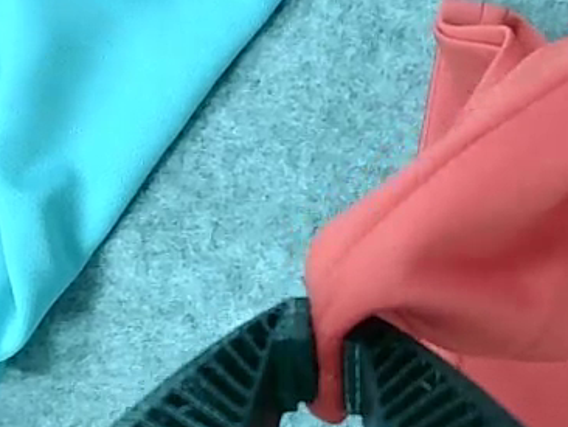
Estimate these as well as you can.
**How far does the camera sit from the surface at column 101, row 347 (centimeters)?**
Somewhere near 22.2 cm.

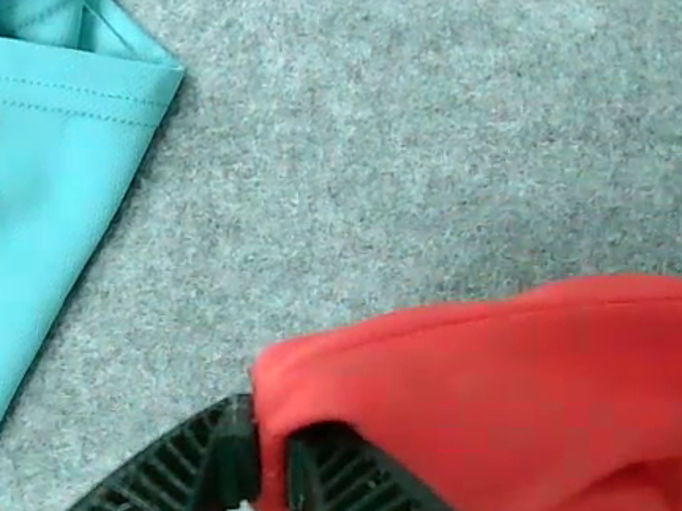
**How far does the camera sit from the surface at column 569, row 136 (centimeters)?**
Somewhere near 20.6 cm.

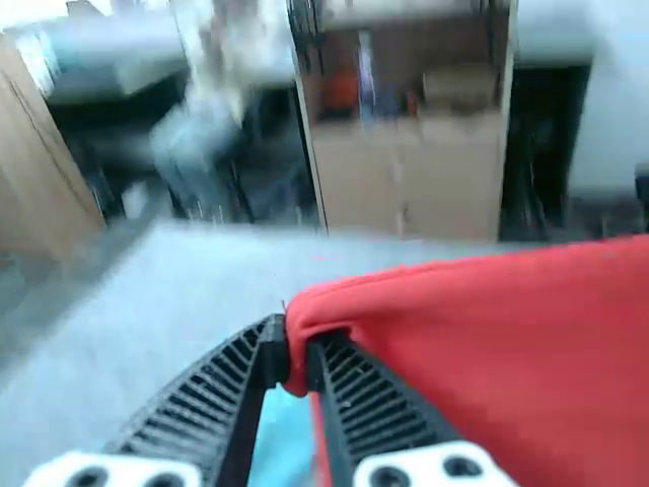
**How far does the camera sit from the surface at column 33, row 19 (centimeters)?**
Somewhere near 171.2 cm.

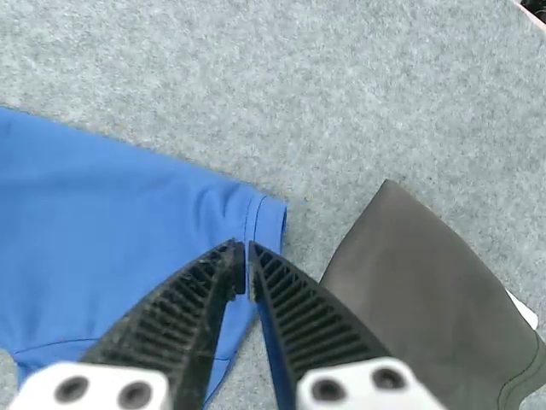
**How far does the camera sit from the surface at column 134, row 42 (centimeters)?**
Somewhere near 26.0 cm.

